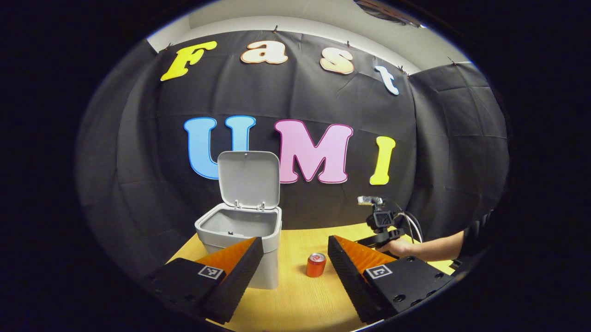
Distance of the pop can at (316, 264) from the lens? Measure in cm.
=> I'd say 39.1 centimetres.
Distance of pixel (177, 122) from the lens? Measure in cm.
=> I'd say 48.9 centimetres.
Distance of pixel (416, 172) from the lens? Measure in cm.
=> I'd say 76.1 centimetres.
Distance of pixel (362, 191) from the lens? Measure in cm.
=> I'd say 74.3 centimetres.
Distance of pixel (364, 195) from the lens? Measure in cm.
=> I'd say 75.5 centimetres.
Distance of pixel (263, 164) from the lens? Measure in cm.
=> I'd say 42.1 centimetres.
So how far is pixel (263, 164) from the pop can at (316, 264)? Measure in cm.
=> Approximately 41.0 centimetres.
depth of pixel (316, 146)
Measure in cm.
=> I'd say 63.4 centimetres.
